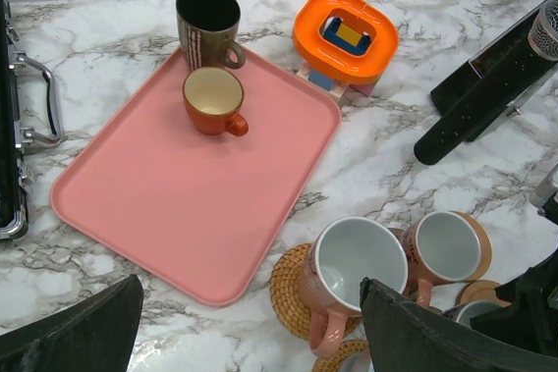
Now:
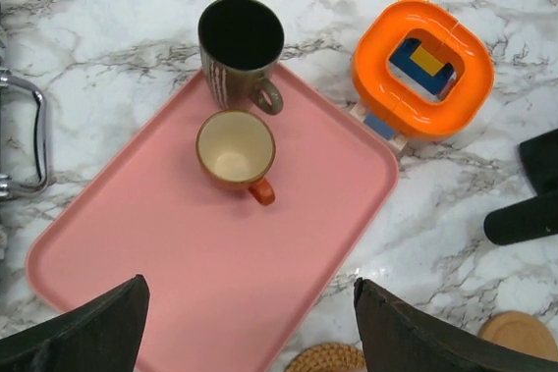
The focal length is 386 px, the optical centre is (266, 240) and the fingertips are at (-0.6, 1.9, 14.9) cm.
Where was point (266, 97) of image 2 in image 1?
[232, 55]
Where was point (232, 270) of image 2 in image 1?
[220, 195]
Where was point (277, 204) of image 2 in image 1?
[249, 144]
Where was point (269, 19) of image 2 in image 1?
out of view
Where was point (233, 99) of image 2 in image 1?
[206, 63]
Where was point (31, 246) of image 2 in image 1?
[53, 185]
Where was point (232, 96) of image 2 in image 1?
[205, 60]
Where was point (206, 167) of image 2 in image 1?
[192, 105]
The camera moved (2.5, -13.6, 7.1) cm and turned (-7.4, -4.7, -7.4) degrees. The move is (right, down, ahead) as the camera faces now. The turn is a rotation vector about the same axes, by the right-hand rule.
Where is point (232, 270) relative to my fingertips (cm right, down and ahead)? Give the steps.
In image 1: (220, 195)
Lens distortion: small
Corrected for the turn = (220, 195) rotated by (7.4, 4.7, 7.4) degrees = (261, 140)
Shift in y = 140 - 270 = -130 px
Pixels from centre = 140 - 240 = -100 px
Depth = (focal length * move down - pixels from centre * move ahead) / shift = (386 * (-13.6) - (-100) * 7.1) / (-130) = (-5249.6 - (-710)) / (-130) = -4539.6 / (-130) = 34.9 cm
Right of the camera = (x - centre x) * depth / focal length = (232 - 266) * 34.9 / 386 = -3.1 cm
Down from the camera = (y - centre y) * depth / focal length = (270 - 240) * 34.9 / 386 = 2.7 cm
Offset = (right, down, depth) - fingertips = (-3.1, 2.7, 34.9) - (-0.6, 1.9, 14.9) = (-2.5, 0.8, 20.0) cm
Between the fingers? no
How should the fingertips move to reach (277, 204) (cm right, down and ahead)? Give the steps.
In image 1: (249, 144)
Lens distortion: small
Corrected for the turn = (249, 144) rotated by (7.4, 4.7, 7.4) degrees = (297, 90)
Shift in y = 90 - 204 = -114 px
Pixels from centre = 90 - 240 = -150 px
Depth = (focal length * move down - pixels from centre * move ahead) / shift = (386 * (-13.6) - (-150) * 7.1) / (-114) = (-5249.6 - (-1065)) / (-114) = -4184.6 / (-114) = 36.7 cm
Right of the camera = (x - centre x) * depth / focal length = (277 - 266) * 36.7 / 386 = 1.0 cm
Down from the camera = (y - centre y) * depth / focal length = (204 - 240) * 36.7 / 386 = -3.4 cm
Offset = (right, down, depth) - fingertips = (1.0, -3.4, 36.7) - (-0.6, 1.9, 14.9) = (1.6, -5.3, 21.8) cm
Between the fingers? no
